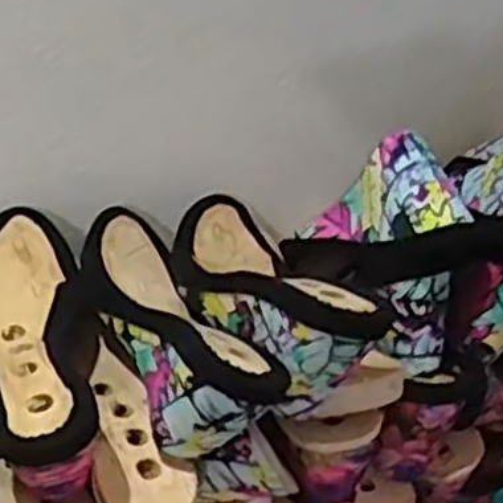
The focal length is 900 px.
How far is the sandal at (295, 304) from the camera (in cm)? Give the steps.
Opposite edges: (182, 218), (349, 370)
Physical size ≈ 15.2 cm
Size in pixels = sqrt((349 - 182)^2 + (370 - 218)^2) = 226 px
Depth = focal length * physical size / size in pixels = 900 * 15.2 / 226 = 60.5 cm
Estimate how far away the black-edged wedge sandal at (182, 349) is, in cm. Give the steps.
Opposite edges: (82, 255), (246, 429)
Physical size ≈ 15.3 cm
Size in pixels = sqrt((246 - 82)^2 + (429 - 255)^2) = 239 px
Depth = focal length * physical size / size in pixels = 900 * 15.3 / 239 = 57.6 cm
